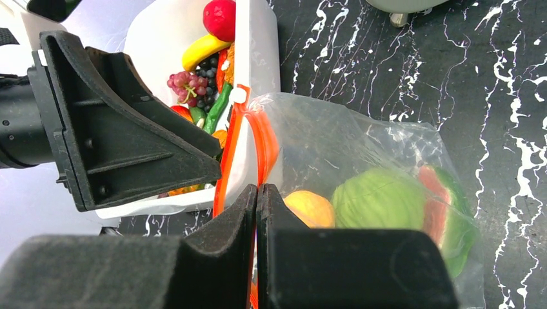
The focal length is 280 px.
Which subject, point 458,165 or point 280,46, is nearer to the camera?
point 458,165

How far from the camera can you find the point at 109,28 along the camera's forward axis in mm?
611

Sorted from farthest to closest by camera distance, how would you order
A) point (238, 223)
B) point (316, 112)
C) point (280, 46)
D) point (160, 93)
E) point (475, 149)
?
point (160, 93) > point (280, 46) > point (316, 112) > point (475, 149) > point (238, 223)

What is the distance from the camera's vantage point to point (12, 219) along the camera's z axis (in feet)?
1.794

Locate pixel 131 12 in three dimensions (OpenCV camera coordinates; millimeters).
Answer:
(-329, -334, 638)

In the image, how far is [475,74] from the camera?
0.334 m

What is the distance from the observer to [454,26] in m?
0.364

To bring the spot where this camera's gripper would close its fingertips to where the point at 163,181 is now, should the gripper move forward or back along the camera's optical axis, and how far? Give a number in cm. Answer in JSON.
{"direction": "forward", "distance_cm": 3.5}

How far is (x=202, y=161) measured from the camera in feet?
0.621

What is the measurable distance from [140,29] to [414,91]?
1.745 ft

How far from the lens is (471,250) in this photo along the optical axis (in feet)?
0.950

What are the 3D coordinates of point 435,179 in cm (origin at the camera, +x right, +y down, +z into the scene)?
(18.8, 2.7, 32.4)

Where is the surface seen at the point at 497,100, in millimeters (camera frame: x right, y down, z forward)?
(255, -65, 315)

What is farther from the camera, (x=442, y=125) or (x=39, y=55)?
(x=442, y=125)

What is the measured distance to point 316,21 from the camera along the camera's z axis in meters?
0.498

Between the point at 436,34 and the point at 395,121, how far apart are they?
0.432 ft

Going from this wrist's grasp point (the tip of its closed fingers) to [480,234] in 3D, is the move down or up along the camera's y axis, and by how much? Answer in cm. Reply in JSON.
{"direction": "down", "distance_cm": 6.4}

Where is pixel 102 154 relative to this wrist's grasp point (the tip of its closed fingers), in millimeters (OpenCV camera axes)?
(-98, -19, 22)

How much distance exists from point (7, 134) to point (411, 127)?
1.284 ft

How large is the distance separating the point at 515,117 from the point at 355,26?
0.262 m

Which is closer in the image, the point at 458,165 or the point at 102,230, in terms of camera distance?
the point at 458,165

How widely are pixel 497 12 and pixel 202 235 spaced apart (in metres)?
0.442

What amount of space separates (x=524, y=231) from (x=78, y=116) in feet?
1.279

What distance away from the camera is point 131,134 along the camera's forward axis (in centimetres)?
17.4

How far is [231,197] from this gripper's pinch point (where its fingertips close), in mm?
165

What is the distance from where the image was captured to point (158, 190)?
18.2cm

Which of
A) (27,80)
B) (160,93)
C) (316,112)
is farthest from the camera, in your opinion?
(160,93)
